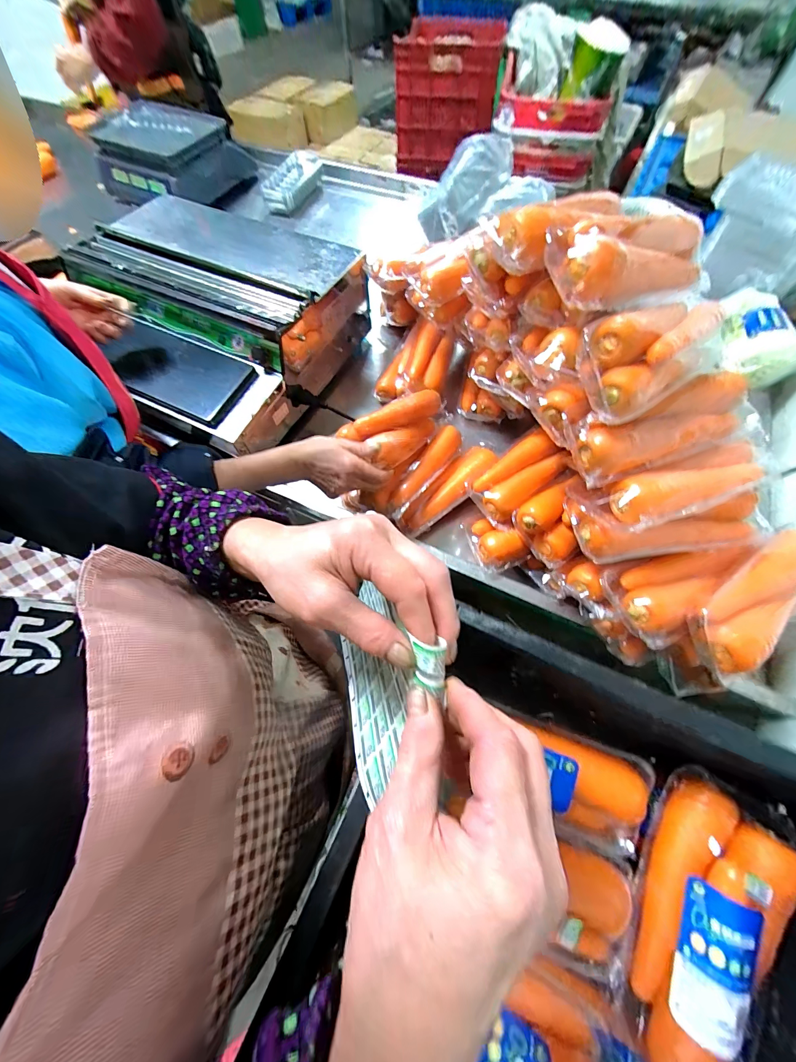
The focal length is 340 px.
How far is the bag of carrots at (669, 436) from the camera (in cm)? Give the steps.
Edges: (573, 459), (745, 397)
Physical size ≈ 20.3 cm
Apparent size = √((745 - 573)² + (459 - 397)²) = 183 px
Depth = focal length · physical size / apparent size = 340 · 20.3 / 183 = 37.7 cm
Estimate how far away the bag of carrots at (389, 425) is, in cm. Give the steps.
Edges: (343, 440), (437, 392)
Physical size ≈ 16.0 cm
Apparent size = √((437 - 343)² + (440 - 392)²) = 106 px
Depth = focal length · physical size / apparent size = 340 · 16.0 / 106 = 51.3 cm
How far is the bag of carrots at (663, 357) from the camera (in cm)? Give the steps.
Edges: (577, 357), (720, 357)
Physical size ≈ 14.6 cm
Apparent size = 720 - 577 = 143 px
Depth = focal length · physical size / apparent size = 340 · 14.6 / 143 = 34.7 cm
